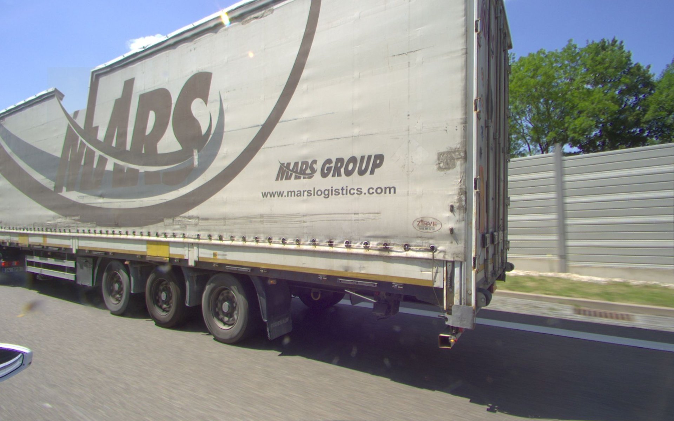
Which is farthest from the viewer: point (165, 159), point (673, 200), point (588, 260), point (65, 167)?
point (588, 260)

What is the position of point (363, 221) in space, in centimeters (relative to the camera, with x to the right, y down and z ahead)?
(24, 4, 320)

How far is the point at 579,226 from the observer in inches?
321

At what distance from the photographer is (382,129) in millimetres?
3091

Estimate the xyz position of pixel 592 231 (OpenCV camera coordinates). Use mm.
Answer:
(5905, 314, 7994)

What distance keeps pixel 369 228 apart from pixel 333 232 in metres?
0.40

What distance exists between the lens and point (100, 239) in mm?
5735

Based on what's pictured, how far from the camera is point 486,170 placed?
8.79ft

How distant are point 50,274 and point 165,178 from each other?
19.6ft

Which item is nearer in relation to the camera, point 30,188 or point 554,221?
point 30,188

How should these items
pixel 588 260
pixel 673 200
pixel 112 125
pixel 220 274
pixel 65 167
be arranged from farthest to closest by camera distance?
pixel 588 260, pixel 673 200, pixel 65 167, pixel 112 125, pixel 220 274

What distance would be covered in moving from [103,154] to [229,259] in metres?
3.37

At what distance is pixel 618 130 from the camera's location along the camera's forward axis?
2893 cm

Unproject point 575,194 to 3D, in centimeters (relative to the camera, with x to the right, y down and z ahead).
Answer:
(565, -52, 816)

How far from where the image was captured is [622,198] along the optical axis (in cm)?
756

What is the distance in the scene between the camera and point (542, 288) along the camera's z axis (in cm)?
690

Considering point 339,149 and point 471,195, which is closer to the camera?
point 471,195

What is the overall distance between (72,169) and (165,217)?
3006mm

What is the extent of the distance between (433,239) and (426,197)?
1.15ft

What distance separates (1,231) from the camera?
8246 mm

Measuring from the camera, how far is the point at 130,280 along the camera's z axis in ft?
18.0

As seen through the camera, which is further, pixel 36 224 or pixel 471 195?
pixel 36 224

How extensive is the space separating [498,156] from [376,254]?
1265 mm
